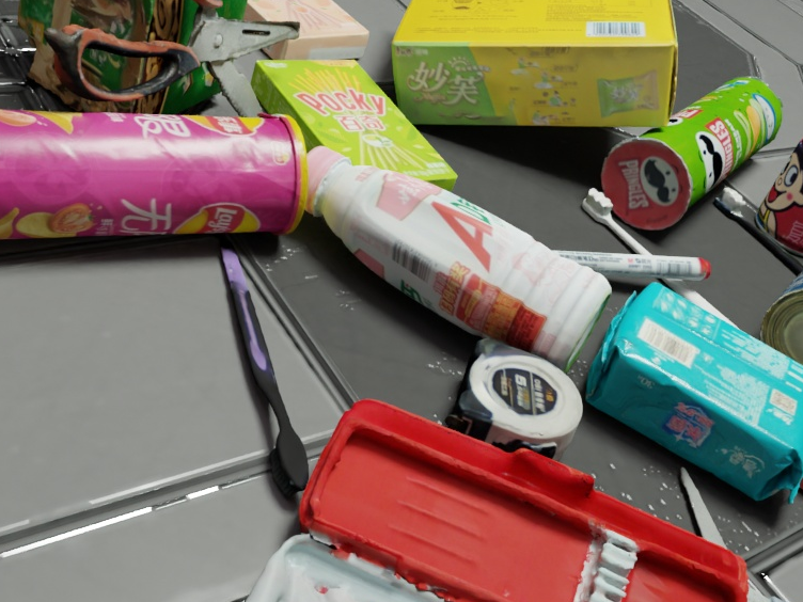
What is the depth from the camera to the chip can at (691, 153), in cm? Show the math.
Edges: (611, 204), (782, 107)
True size across the line of sight ≈ 16.2 cm
Size in pixels = √((782 − 611)² + (204 − 107)²) = 197 px
Focal length ≈ 980 px
Distance = focal length × true size / size in pixels = 980 × 16.2 / 197 = 80.6 cm
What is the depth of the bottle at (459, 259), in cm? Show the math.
Edges: (306, 160), (596, 322)
True size across the line of sight ≈ 19.6 cm
Size in pixels = √((596 − 306)² + (322 − 160)²) = 332 px
Distance = focal length × true size / size in pixels = 980 × 19.6 / 332 = 57.9 cm
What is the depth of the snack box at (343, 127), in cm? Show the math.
Edges: (256, 96), (451, 167)
True size across the line of sight ≈ 14.7 cm
Size in pixels = √((451 − 256)² + (167 − 96)²) = 208 px
Distance = focal length × true size / size in pixels = 980 × 14.7 / 208 = 69.3 cm
